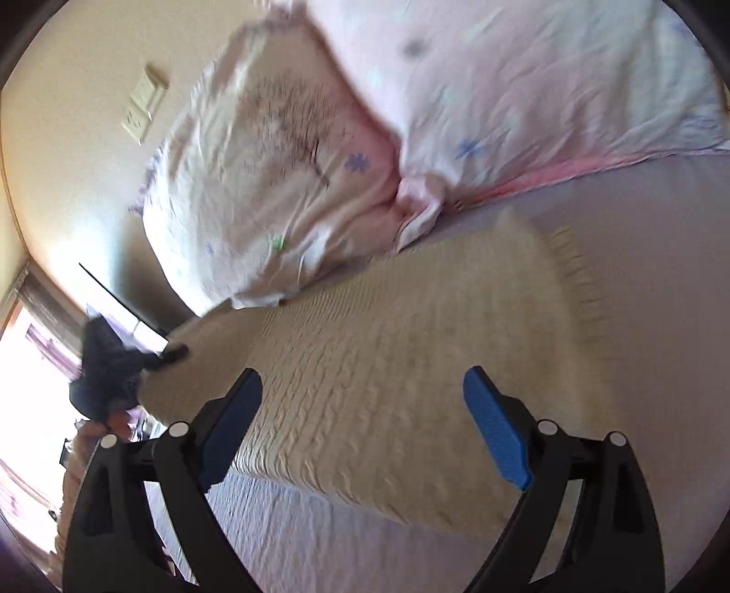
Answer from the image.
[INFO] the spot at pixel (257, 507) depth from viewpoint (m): 0.22
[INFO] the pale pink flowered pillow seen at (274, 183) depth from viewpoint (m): 0.27
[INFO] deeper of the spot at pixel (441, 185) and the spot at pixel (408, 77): spot at pixel (441, 185)
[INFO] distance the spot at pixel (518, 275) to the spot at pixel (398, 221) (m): 0.14
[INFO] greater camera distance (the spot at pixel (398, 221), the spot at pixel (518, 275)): spot at pixel (398, 221)
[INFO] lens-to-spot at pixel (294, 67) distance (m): 0.21
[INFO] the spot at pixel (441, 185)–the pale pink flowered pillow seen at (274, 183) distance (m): 0.17
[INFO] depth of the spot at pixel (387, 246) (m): 0.29
